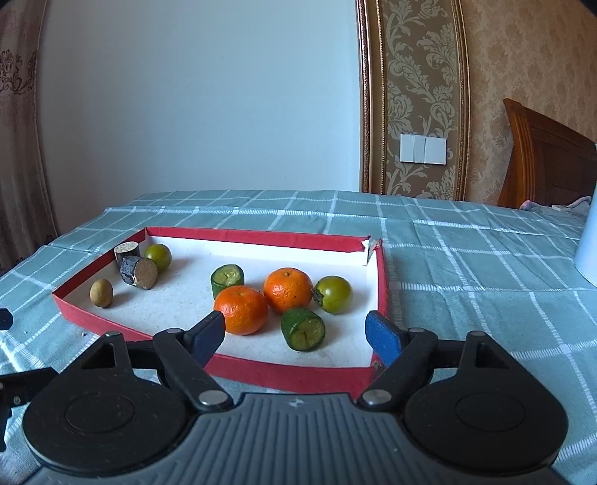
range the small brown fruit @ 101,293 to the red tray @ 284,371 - 8.1 in
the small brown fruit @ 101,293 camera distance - 9.1 in
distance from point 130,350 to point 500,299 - 12.6 in
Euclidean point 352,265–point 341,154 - 24.7 in
